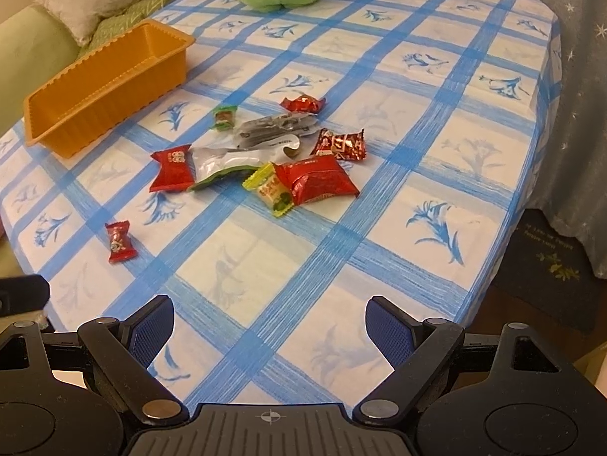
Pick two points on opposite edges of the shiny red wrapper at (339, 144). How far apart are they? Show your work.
Actual size: about 4.8 cm
Opposite edges: (316, 144), (365, 145)
Apparent size = sqrt((365 - 316)^2 + (145 - 144)^2) = 49 px
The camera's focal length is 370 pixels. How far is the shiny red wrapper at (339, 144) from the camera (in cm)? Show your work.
Distance = focal length * actual size / apparent size = 370 * 4.8 / 49 = 36.2 cm
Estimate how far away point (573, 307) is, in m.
0.816
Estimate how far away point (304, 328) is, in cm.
25.8
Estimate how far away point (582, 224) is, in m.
0.853
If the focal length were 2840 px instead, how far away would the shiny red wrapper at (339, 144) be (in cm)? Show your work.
Distance = focal length * actual size / apparent size = 2840 * 4.8 / 49 = 278.2 cm
